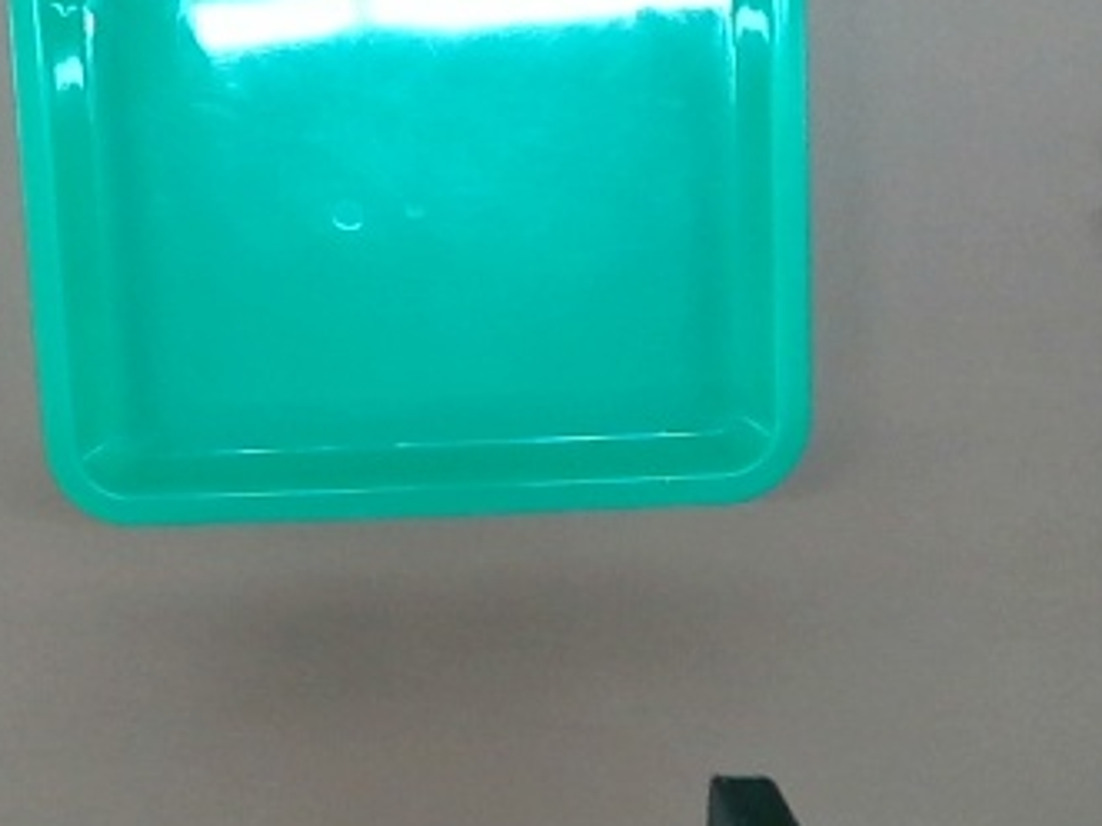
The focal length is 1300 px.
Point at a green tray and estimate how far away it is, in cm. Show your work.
Position in the image: (421, 184)
Endpoints: (28, 220), (803, 185)
Size in the image = √((803 − 28)² + (220 − 185)²) = 776 px
Actual size ≈ 32.8 cm
Depth = focal length × actual size / size in the image = 1300 × 32.8 / 776 = 54.9 cm
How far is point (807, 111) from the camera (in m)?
0.54
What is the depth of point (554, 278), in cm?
57.2
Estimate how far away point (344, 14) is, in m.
0.56
